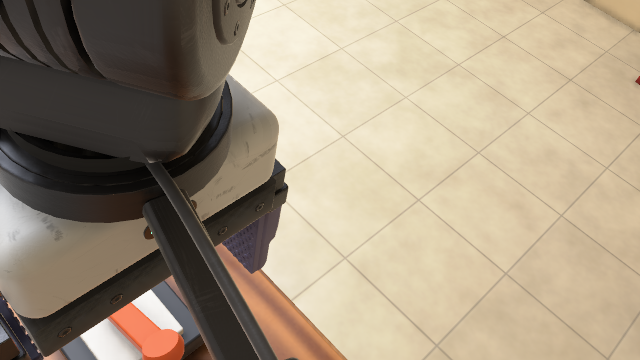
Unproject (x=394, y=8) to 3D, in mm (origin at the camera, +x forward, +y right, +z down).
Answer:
(2446, 326, -749)

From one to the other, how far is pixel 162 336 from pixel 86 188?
0.830 feet

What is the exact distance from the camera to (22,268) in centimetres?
14.1

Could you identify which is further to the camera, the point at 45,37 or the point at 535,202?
the point at 535,202

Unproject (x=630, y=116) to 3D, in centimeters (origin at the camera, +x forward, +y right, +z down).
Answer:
(222.0, 123.1, -25.2)

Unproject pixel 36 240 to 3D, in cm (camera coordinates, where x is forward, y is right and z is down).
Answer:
(14.3, -7.2, 1.5)

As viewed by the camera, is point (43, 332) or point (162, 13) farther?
point (43, 332)

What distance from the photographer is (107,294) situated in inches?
6.95

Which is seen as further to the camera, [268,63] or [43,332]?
[268,63]

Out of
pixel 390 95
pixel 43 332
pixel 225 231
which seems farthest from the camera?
pixel 390 95

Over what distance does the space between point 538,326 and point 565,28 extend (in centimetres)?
158.2

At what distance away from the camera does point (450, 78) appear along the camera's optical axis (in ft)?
7.197

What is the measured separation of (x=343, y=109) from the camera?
1984mm

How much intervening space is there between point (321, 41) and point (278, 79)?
30.3 centimetres

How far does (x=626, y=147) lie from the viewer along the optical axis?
6.874 ft

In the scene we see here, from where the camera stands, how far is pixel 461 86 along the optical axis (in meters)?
2.172

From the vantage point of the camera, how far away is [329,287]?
1.525 metres

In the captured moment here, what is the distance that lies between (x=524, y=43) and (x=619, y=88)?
42.8cm

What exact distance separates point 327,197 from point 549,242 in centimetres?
70.7

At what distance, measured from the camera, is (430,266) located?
162.0cm

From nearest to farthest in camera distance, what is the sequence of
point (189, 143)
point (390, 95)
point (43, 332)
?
point (189, 143)
point (43, 332)
point (390, 95)

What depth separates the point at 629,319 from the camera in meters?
1.611

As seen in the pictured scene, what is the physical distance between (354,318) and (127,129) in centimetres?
139.9
